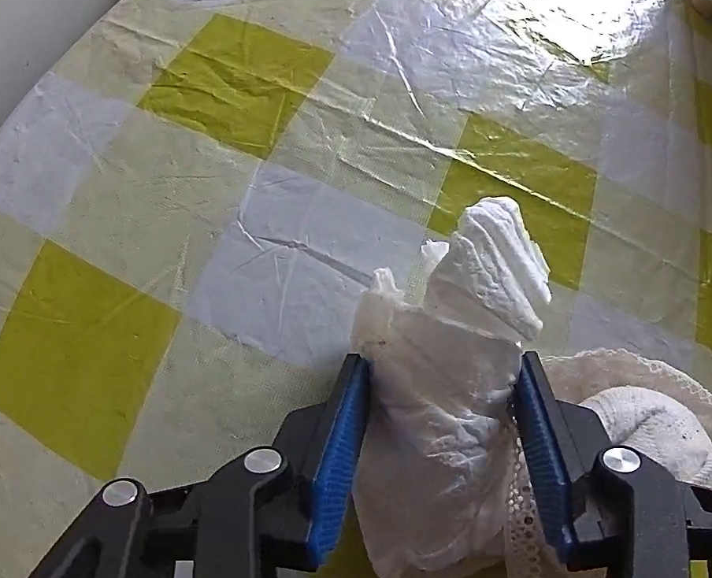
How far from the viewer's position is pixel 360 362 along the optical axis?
109 mm

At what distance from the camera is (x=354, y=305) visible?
14.3cm

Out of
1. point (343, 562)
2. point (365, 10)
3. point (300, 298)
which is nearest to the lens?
point (343, 562)

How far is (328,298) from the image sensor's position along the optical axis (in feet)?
0.468

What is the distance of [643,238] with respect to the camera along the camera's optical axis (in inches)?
6.46

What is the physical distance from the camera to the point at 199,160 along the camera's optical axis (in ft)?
0.498

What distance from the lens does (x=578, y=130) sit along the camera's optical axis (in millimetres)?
177

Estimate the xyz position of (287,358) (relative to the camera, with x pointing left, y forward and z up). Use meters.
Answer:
(0.020, 0.136, -0.020)

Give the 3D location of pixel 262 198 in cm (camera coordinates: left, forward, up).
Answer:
(3.0, 15.0, 2.8)

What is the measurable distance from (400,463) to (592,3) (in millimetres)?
255

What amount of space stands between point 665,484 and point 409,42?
7.14 inches

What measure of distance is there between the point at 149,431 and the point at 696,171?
9.58 inches

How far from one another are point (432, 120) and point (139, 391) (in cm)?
13.4

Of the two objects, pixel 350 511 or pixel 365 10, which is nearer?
pixel 350 511

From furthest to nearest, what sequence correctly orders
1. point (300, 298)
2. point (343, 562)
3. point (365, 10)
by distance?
point (365, 10)
point (300, 298)
point (343, 562)

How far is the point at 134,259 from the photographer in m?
0.139

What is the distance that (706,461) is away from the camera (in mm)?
96

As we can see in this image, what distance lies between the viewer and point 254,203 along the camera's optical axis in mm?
149

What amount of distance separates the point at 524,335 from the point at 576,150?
0.108 m

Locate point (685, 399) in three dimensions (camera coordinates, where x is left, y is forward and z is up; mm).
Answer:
(-93, 114, -34)

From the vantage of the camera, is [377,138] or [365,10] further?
[365,10]

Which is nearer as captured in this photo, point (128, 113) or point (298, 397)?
point (298, 397)
